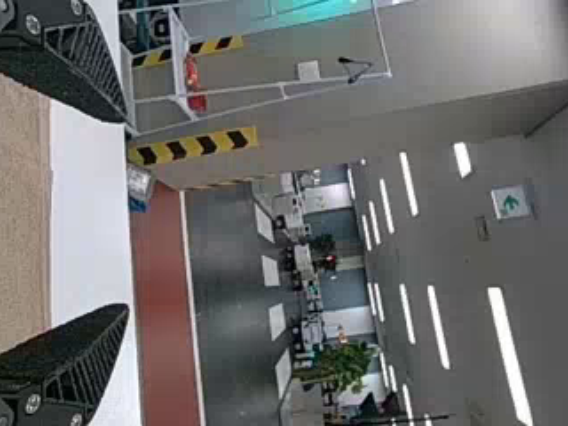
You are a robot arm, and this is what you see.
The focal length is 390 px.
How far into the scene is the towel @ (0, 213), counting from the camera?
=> around 0.33 m
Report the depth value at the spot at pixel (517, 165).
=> around 3.05 m
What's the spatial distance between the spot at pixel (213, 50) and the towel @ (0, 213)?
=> around 2.31 m
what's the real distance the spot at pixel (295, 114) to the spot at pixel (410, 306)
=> around 6.84 m
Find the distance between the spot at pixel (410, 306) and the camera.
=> around 8.06 m
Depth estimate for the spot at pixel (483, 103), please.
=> around 2.22 m
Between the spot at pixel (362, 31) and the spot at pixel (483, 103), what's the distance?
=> around 0.82 m
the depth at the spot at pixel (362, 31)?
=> around 2.29 m
